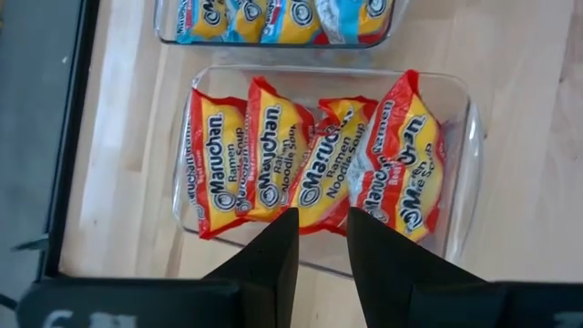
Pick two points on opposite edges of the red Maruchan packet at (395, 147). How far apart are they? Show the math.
Actual size ~ 6.1 cm
Edge pixels: (365, 134), (443, 169)
Size in the image = sqrt((443 - 365)**2 + (169 - 134)**2) = 85 px
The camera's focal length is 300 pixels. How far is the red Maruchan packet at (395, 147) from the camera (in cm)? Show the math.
Distance from the camera = focal length * actual size / size in the image = 300 * 6.1 / 85 = 21.5 cm
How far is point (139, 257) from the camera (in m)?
0.42
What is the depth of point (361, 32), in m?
0.23
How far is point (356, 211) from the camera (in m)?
0.10
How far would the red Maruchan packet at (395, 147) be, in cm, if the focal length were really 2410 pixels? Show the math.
Distance from the camera = focal length * actual size / size in the image = 2410 * 6.1 / 85 = 173.0 cm
